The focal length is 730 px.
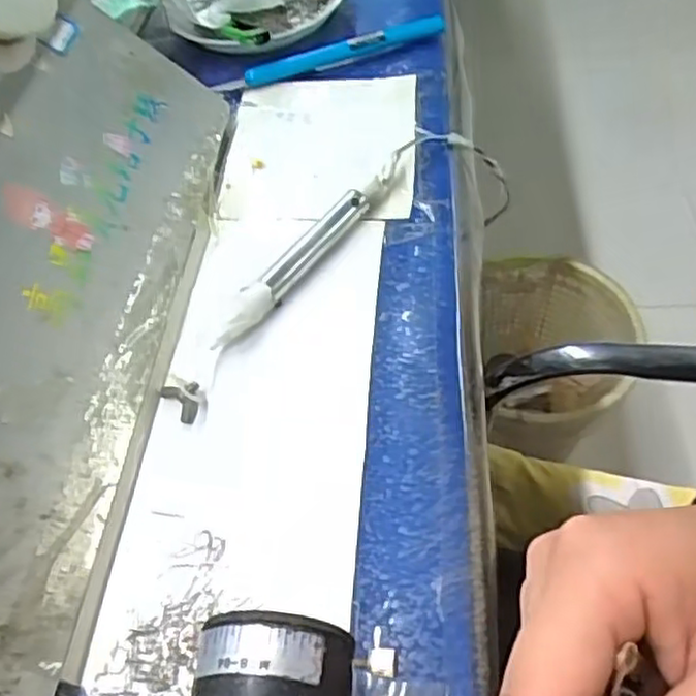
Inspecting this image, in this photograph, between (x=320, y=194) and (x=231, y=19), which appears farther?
(x=231, y=19)

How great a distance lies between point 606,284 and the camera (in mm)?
990

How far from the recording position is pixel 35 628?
0.249 meters

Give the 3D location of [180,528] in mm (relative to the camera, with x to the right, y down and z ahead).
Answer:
(-68, 73, 291)

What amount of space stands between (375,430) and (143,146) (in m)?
0.196

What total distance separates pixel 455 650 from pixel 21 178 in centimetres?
26.7

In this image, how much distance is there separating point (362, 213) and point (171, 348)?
0.127 metres

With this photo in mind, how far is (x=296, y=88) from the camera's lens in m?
0.474

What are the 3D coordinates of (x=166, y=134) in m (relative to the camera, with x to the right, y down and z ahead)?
(-0.099, -0.117, 0.395)

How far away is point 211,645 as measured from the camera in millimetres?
207

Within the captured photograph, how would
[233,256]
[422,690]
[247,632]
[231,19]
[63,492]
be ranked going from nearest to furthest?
[247,632]
[422,690]
[63,492]
[233,256]
[231,19]

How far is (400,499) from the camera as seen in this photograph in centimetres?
29.4

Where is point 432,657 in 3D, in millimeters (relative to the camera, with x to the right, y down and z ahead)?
(29, 108, 255)

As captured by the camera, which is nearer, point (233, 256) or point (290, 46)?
point (233, 256)

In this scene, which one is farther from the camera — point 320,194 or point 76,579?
point 320,194

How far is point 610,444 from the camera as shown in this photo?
937mm

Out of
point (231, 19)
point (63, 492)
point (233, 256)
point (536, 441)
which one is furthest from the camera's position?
point (536, 441)

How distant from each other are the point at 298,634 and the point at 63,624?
0.342 ft

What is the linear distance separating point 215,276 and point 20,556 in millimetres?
172

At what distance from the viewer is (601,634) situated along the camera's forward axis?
0.552 feet

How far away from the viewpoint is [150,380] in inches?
12.76

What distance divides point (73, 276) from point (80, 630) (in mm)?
148

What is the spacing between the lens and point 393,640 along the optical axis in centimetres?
26.0
